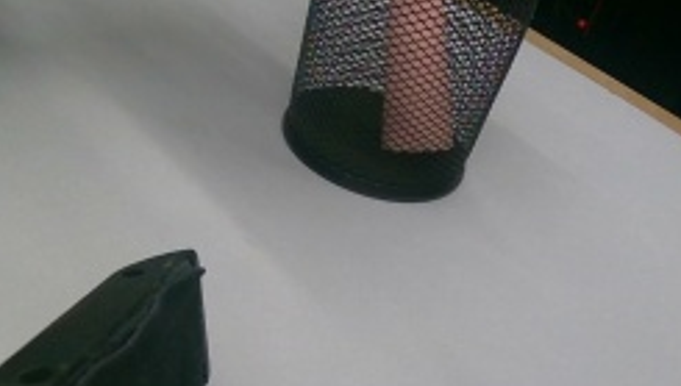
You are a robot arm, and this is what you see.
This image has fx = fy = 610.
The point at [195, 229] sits 20.4 centimeters from the camera.
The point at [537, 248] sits 24.2 centimeters from the camera.
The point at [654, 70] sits 160.8 centimeters from the camera.
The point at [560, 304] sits 21.6 centimeters from the camera.
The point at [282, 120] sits 27.2 centimeters from the camera.
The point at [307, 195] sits 23.3 centimeters from the camera.
